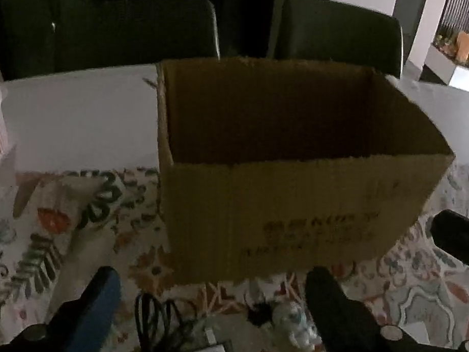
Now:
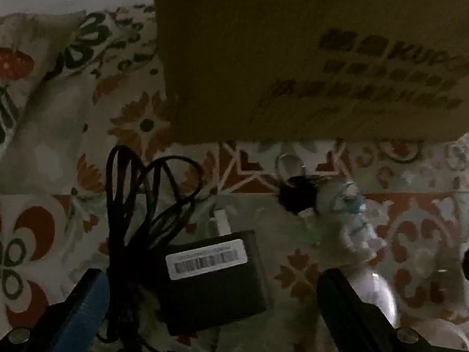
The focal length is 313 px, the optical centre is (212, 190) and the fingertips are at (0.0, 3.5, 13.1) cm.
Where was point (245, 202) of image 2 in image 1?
[225, 321]
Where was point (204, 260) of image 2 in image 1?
out of view
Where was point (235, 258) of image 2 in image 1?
out of view
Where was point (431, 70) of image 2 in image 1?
[344, 224]
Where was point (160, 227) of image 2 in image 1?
[171, 340]
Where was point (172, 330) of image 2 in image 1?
out of view
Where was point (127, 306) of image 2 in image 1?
out of view
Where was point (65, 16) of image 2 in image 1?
[88, 182]
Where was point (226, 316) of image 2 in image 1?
out of view
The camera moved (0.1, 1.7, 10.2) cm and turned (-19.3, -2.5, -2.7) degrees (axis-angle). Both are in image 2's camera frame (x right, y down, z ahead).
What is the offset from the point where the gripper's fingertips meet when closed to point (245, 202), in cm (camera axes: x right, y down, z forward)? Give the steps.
In image 1: (225, 321)
Lens distortion: small
With the camera's turn undone = (225, 321) rotated by (19.3, 2.5, 2.7) degrees = (234, 210)
Disparity in x = 234 - 245 = -11 px
Pixels from centre = 234 - 212 = 22 px
Depth = (focal length * move right - pixels from centre * move ahead) / disparity = (313 * 0.1 - 22 * 10.2) / (-11) = (31.3 - 224.4) / (-11) = -193.1 / (-11) = 17.6 cm
Right of the camera = (x - centre x) * depth / focal length = (245 - 212) * 17.6 / 313 = 1.9 cm
Down from the camera = (y - centre y) * depth / focal length = (202 - 190) * 17.6 / 313 = 0.7 cm
From the fingertips = (right, down, depth) - fingertips = (1.9, 0.7, 17.6) - (0.0, 3.5, 13.1) = (1.9, -2.8, 4.5) cm
Between the fingers? no
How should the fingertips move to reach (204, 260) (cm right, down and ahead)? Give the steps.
In image 1: out of view, so can't triangulate
Depth: about 14.1 cm
Right of the camera = (x - centre x) * depth / focal length = (204 - 212) * 14.1 / 313 = -0.4 cm
Down from the camera = (y - centre y) * depth / focal length = (260 - 190) * 14.1 / 313 = 3.2 cm
From the fingertips = (right, down, depth) - fingertips = (-0.4, 3.2, 14.1) - (0.0, 3.5, 13.1) = (-0.4, -0.3, 1.0) cm
Between the fingers? maybe
